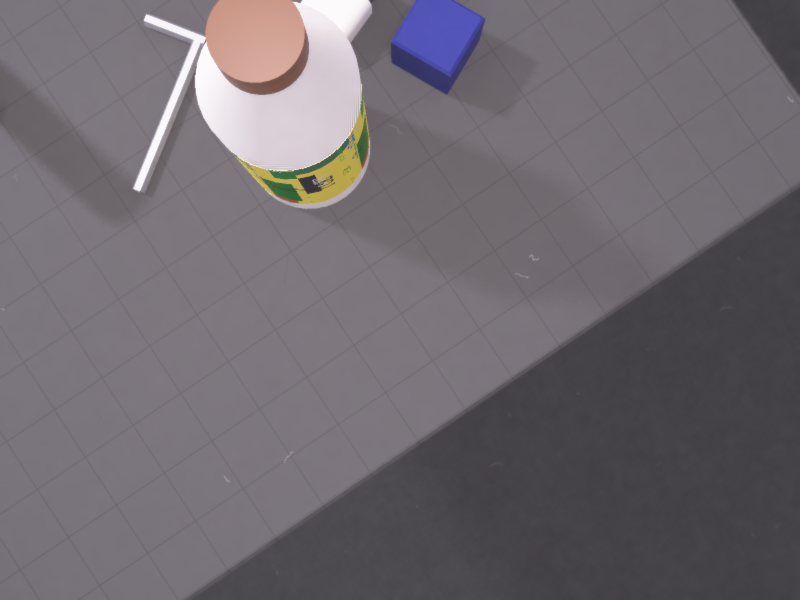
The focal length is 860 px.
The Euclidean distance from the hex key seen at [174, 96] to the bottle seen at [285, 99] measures 15.1 cm.
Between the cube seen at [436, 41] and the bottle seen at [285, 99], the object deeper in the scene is the cube.
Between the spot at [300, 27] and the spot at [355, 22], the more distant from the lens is the spot at [355, 22].
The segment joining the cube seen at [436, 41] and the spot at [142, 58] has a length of 14.5 cm.
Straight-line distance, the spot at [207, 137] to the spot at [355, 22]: 8.9 cm.
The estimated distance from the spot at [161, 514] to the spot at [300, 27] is 24.9 cm.
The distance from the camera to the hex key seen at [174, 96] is 41.0 cm.
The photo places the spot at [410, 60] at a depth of 39.5 cm.
